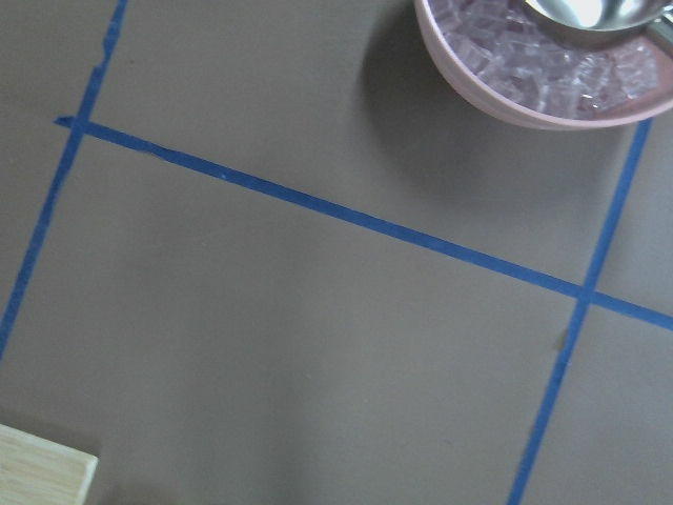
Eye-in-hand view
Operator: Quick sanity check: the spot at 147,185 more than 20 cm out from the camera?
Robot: Yes
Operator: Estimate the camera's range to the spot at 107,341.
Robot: That's 36.2 cm.
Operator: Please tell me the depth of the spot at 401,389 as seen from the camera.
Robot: The spot at 401,389 sits about 36.8 cm away.
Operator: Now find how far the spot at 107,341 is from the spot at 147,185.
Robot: approx 12.0 cm
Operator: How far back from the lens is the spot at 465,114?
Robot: 36.8 cm from the camera.
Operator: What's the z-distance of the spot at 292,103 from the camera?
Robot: Estimated at 36.5 cm.
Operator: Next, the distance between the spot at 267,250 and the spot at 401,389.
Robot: I get 14.5 cm.
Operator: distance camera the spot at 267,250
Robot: Somewhere near 36.5 cm.
